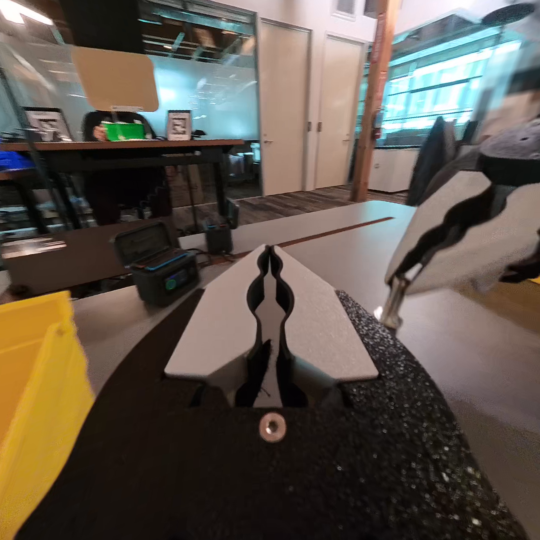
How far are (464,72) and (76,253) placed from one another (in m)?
6.347

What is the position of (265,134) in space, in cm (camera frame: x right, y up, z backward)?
(-7.4, 228.1, -382.3)

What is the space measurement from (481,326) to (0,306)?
40.2 cm

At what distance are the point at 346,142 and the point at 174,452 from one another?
563.7 centimetres

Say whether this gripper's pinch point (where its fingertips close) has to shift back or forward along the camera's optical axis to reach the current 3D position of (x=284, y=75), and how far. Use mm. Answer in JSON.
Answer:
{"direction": "forward", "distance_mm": 3449}

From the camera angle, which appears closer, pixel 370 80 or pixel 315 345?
pixel 315 345

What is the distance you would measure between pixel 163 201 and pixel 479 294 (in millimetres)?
1900

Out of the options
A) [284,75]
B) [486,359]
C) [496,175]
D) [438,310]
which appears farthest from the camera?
[284,75]

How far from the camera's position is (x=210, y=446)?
0.152ft

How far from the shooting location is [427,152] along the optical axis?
170.9cm

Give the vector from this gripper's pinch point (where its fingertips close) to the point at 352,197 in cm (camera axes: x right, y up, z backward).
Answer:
(133.5, 116.3, -352.6)

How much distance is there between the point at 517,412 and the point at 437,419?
7.76 inches

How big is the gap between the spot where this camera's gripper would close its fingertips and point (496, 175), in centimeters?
16.0

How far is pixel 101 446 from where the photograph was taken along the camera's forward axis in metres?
0.049

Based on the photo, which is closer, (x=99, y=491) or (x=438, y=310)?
(x=99, y=491)

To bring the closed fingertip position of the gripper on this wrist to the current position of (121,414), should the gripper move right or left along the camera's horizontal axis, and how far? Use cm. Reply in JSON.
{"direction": "left", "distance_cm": 3.6}

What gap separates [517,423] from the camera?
0.531 ft

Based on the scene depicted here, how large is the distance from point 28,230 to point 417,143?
648.4 centimetres

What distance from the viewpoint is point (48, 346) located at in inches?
4.03

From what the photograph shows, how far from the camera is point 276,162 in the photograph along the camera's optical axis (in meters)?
4.128

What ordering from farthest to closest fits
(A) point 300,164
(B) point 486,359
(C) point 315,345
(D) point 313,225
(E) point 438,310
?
1. (A) point 300,164
2. (D) point 313,225
3. (E) point 438,310
4. (B) point 486,359
5. (C) point 315,345

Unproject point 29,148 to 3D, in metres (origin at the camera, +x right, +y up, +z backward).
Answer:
(-1.103, 0.556, -1.038)

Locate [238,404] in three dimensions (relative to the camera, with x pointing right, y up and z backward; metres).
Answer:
(-0.025, -0.106, -0.179)

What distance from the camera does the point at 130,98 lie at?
3.876ft

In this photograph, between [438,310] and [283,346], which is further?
[438,310]

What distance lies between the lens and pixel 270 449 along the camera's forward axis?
4.6 centimetres

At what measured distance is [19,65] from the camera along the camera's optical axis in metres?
2.301
